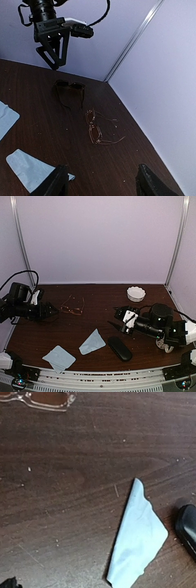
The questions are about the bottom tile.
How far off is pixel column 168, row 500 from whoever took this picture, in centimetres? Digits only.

39.7

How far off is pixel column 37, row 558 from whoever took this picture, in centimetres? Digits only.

26.6

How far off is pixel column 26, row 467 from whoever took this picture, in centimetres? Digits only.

27.4

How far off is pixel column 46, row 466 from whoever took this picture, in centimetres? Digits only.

28.9

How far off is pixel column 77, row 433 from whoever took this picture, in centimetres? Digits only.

31.9

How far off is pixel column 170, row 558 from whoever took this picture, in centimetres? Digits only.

38.1

